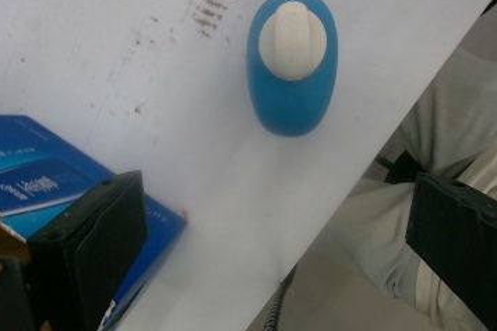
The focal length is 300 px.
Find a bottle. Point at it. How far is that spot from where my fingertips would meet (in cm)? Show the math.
Where the fingertips would meet: at (271, 183), depth ≈ 11.4 cm
Bottle: at (292, 73), depth ≈ 14.9 cm
Forward = object depth - fingertip depth = 14.9 - 11.4 = 3.5 cm
Right of the fingertips ≈ 1.3 cm
Down from the fingertips ≈ -5.2 cm
Distance = √(forward² + right² + down²) = √(3.5² + 1.3² + (-5.2)²) = 6.4 cm
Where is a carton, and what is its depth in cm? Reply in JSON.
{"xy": [25, 179], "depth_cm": 27.3}
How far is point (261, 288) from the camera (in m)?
0.38
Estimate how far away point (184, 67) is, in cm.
34.1
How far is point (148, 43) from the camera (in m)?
0.34
